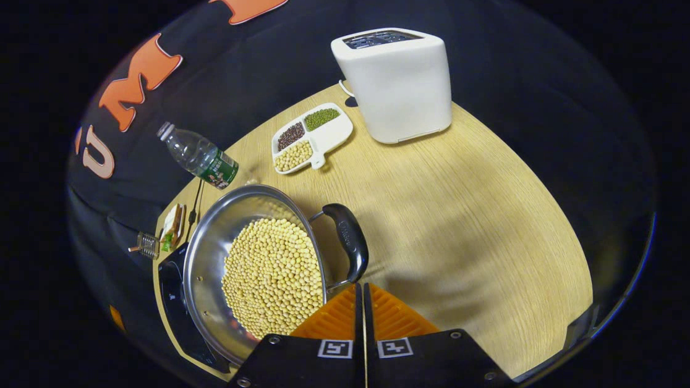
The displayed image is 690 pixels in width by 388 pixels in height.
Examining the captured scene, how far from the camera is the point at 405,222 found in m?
0.203

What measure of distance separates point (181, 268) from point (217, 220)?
221mm

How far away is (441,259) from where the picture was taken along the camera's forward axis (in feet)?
0.551

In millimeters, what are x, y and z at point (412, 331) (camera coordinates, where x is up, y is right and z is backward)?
(-71, 32, -70)

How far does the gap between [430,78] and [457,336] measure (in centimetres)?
25.1

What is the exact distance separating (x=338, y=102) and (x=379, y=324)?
443 millimetres

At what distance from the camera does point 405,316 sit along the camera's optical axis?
0.085 meters

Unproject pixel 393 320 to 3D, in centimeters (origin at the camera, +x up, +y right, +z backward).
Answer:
(-7.1, 2.4, -8.2)

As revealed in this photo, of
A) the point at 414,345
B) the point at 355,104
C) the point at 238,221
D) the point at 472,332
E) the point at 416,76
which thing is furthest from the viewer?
the point at 355,104

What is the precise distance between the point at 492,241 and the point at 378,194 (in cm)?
14.0

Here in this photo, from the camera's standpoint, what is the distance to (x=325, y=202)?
0.839 ft

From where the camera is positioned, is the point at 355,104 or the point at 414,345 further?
the point at 355,104

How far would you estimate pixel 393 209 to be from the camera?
21.8 cm

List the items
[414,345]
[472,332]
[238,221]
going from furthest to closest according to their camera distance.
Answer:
1. [238,221]
2. [472,332]
3. [414,345]

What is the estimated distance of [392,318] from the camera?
8.4 cm

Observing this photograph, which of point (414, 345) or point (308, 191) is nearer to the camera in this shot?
point (414, 345)

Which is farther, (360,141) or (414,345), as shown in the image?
(360,141)

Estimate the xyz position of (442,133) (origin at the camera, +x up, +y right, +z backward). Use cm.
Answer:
(10.2, 13.7, -25.6)

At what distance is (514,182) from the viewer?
0.586 ft

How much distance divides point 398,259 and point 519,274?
130mm

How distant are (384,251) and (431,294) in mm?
69

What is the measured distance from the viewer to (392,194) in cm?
22.9

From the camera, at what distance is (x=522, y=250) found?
0.450 ft
